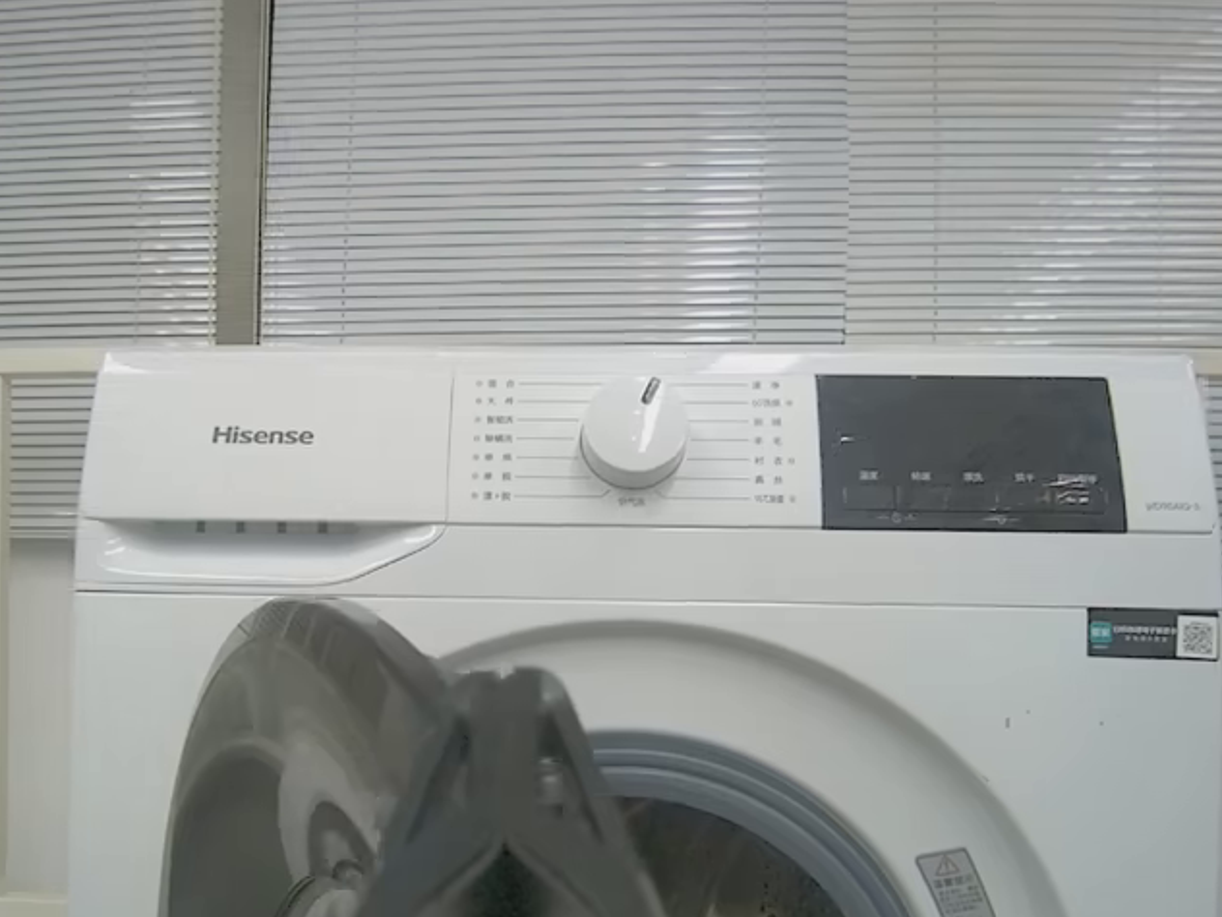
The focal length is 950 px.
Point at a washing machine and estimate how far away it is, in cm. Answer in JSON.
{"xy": [849, 562], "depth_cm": 47.2}
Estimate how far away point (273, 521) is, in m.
0.49
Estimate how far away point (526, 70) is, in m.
1.16
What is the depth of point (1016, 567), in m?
0.47
